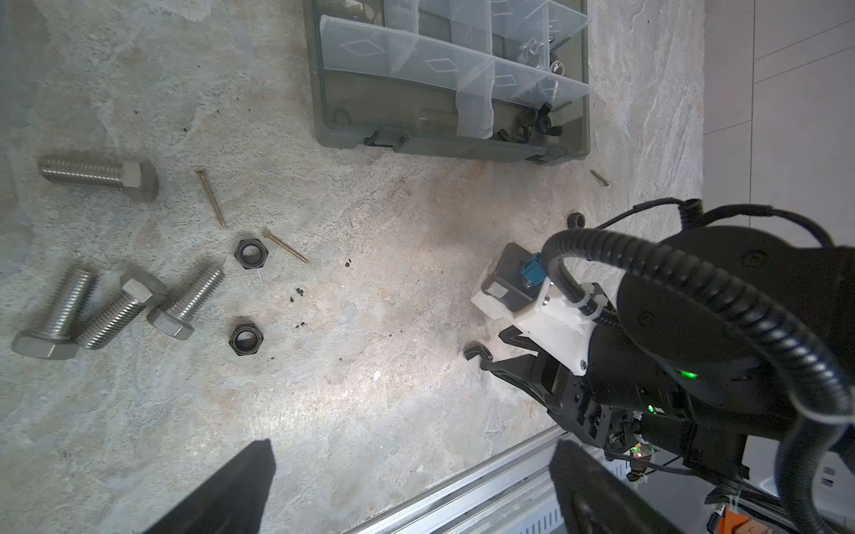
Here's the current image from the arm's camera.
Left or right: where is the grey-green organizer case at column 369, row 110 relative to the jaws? left
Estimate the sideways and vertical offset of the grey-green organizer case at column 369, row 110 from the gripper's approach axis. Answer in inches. 1.4 to the left; 3.9 up
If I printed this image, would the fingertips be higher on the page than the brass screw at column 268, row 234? no
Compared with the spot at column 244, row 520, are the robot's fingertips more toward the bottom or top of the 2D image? top
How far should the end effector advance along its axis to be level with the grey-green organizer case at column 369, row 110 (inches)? 9.6
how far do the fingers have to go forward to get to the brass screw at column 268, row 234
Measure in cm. 16.4
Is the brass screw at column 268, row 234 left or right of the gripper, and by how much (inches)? 4.3 to the left
